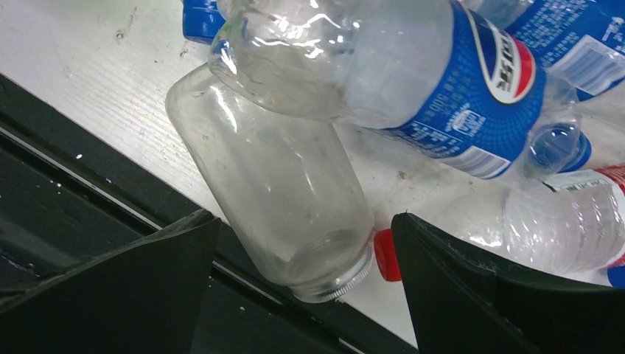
Operator: From the wrist camera's view, toward which side should the lid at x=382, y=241 be moved to get in line with the gripper?
Robot: left
Operator: Is the gripper to the left or right of the bottle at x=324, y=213 in the image?
Robot: left
